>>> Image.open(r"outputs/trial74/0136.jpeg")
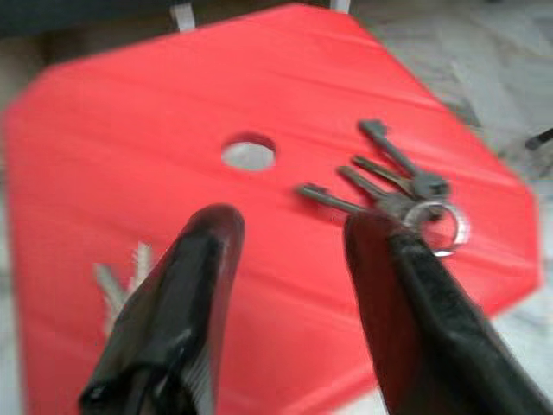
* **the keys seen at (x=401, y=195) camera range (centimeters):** 18
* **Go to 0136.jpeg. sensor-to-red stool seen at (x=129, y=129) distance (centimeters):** 21
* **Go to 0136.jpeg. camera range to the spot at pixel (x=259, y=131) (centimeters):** 21
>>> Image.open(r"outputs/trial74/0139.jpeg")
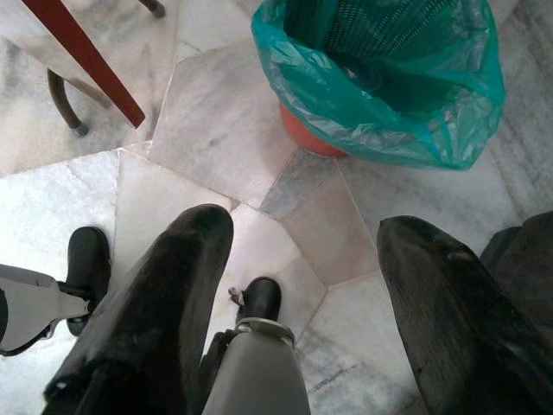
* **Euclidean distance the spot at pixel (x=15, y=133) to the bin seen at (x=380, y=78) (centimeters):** 68
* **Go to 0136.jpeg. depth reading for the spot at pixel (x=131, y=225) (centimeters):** 17
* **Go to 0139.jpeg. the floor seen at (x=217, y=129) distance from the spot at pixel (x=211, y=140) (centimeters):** 2
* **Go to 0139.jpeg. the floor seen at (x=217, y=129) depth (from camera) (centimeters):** 66
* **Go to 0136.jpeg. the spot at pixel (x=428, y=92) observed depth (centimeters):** 23
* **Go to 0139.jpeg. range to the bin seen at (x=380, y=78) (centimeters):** 61
